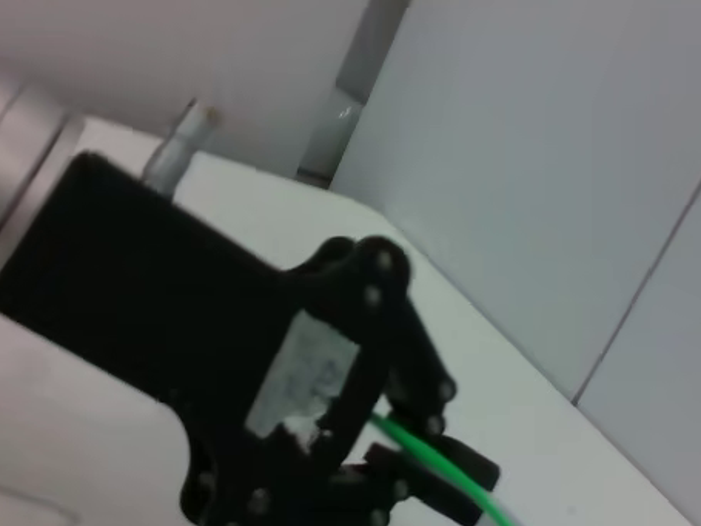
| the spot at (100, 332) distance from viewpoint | 0.17 metres |
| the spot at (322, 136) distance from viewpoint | 0.78 metres |
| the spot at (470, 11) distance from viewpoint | 0.68 metres |
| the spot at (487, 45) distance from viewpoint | 0.66 metres |
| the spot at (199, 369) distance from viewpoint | 0.18 metres |
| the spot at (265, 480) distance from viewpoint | 0.19 metres |
